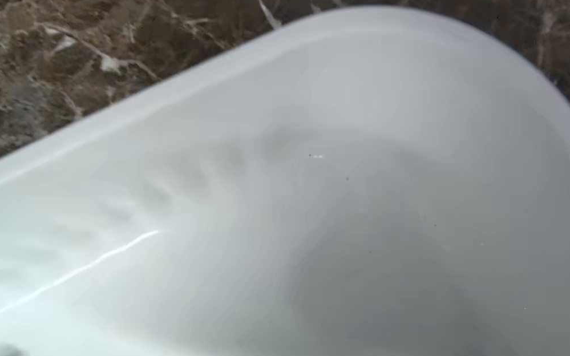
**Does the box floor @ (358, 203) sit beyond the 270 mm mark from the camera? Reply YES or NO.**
NO

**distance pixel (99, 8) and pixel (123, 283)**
112 mm

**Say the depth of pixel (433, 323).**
139 mm

